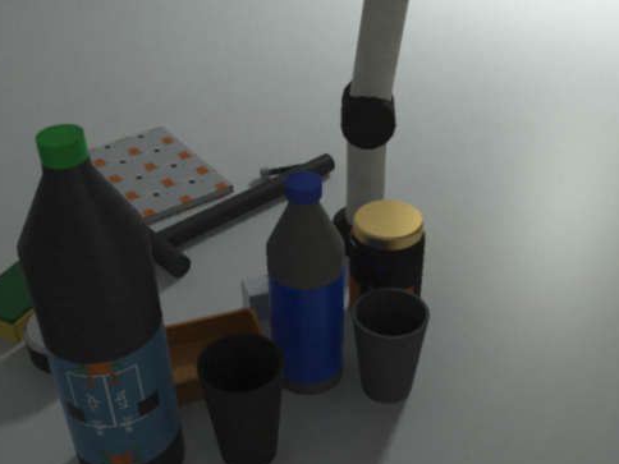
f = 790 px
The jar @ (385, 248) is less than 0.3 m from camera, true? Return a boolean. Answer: false
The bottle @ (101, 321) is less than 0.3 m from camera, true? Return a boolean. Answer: false
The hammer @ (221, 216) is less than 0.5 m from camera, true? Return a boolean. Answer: false
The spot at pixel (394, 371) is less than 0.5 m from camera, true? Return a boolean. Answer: false
